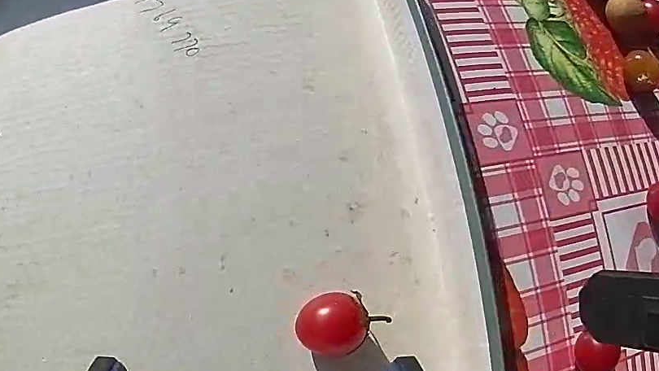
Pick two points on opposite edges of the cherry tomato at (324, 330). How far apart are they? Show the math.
Physical size ~ 2.4 cm
Endpoints: (305, 347), (361, 300)
Apparent size = sqrt((361 - 305)**2 + (347 - 300)**2) = 73 px
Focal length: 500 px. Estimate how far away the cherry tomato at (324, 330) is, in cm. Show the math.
Depth = focal length * physical size / apparent size = 500 * 2.4 / 73 = 16.4 cm
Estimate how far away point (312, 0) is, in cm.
19.9
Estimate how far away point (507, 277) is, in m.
0.18
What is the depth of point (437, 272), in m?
0.18
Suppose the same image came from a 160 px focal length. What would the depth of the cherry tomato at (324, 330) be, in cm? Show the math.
Depth = focal length * physical size / apparent size = 160 * 2.4 / 73 = 5.3 cm
